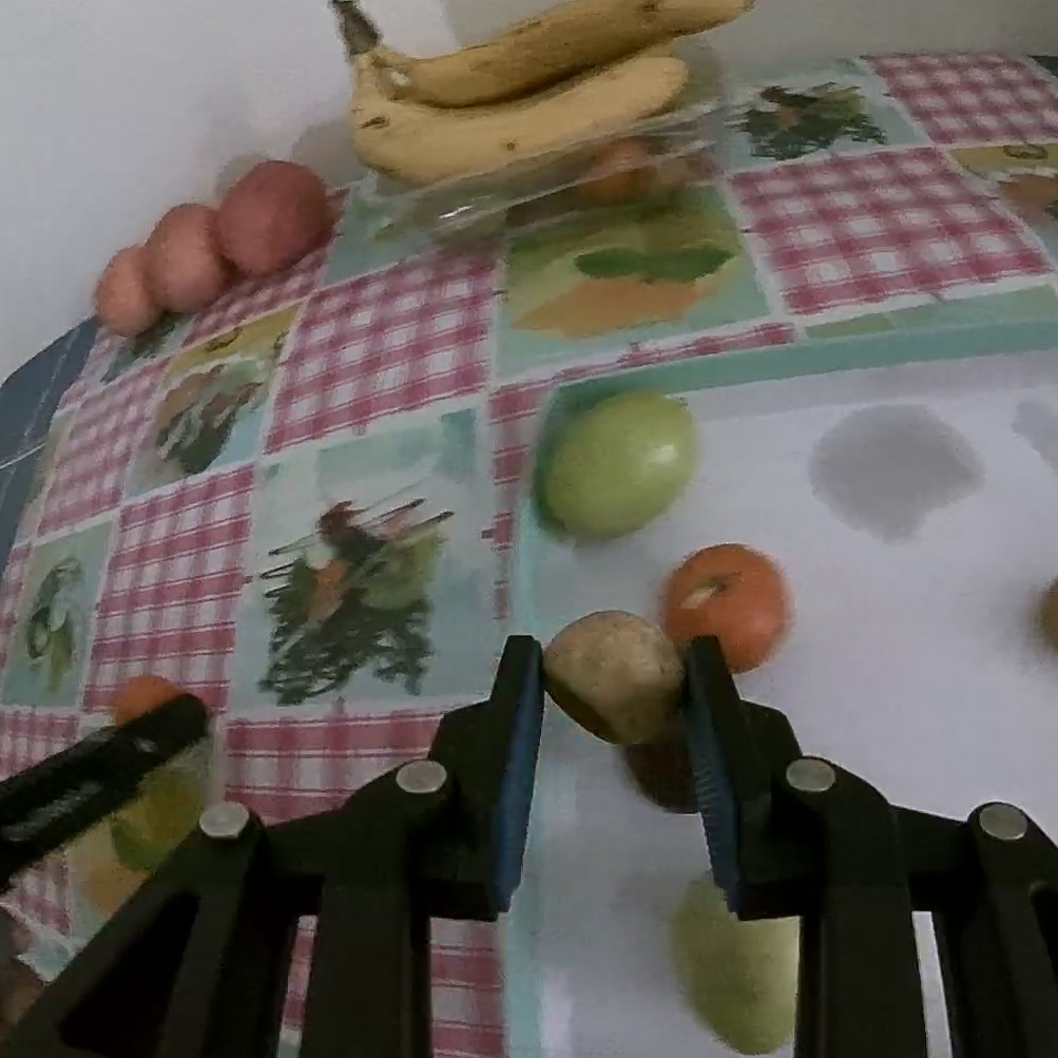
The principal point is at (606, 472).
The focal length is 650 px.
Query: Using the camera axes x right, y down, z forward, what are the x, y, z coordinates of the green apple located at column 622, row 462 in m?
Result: [0.005, -0.008, 0.189]
